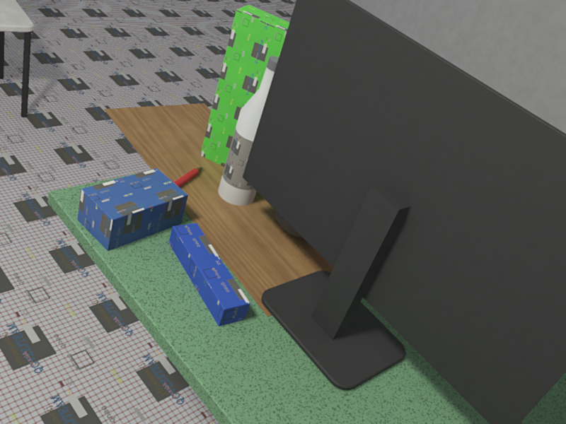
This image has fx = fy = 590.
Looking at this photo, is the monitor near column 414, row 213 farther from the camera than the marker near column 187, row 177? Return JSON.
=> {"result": false}
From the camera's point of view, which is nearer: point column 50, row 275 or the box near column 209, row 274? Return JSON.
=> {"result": "box near column 209, row 274"}
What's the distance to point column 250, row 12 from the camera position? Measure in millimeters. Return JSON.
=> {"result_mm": 1111}
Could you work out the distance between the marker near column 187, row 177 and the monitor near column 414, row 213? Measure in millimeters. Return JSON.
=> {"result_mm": 533}
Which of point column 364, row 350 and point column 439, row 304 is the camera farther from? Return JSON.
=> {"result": "point column 364, row 350"}
